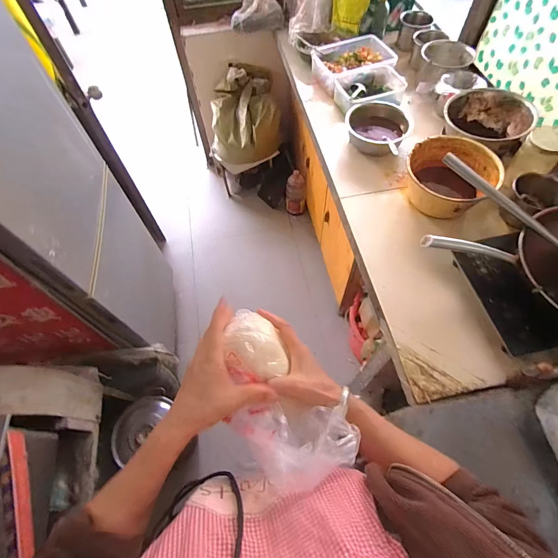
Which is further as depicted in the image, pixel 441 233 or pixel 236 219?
pixel 236 219

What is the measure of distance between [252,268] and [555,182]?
1.423m

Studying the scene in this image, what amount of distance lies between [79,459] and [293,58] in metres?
1.776

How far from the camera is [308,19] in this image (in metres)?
1.406

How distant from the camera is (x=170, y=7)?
5.150 feet

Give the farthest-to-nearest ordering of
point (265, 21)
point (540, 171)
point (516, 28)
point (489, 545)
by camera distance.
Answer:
point (265, 21), point (516, 28), point (540, 171), point (489, 545)

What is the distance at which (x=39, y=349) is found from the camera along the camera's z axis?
110.6 centimetres

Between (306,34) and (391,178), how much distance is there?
33.75 inches

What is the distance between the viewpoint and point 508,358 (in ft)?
2.321

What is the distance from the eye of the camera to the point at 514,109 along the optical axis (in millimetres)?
1029

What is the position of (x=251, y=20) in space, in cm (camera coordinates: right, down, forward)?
(-13.2, -123.9, 156.0)

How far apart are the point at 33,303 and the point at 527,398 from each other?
1.211 meters

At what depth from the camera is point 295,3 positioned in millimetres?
1489

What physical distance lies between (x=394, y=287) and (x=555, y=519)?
53.6cm

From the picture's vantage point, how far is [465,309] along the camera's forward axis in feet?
2.557

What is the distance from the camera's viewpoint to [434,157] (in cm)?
96.4

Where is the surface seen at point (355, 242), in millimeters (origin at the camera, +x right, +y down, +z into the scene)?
(221, -104, 924)

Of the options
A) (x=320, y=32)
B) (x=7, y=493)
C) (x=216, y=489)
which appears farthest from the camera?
(x=320, y=32)

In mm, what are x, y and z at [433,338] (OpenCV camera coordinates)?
(378, 145, 778)

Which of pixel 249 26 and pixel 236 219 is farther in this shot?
pixel 236 219

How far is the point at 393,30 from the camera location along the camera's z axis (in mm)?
1438

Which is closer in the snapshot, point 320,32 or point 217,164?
point 320,32

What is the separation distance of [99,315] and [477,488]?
1.039m
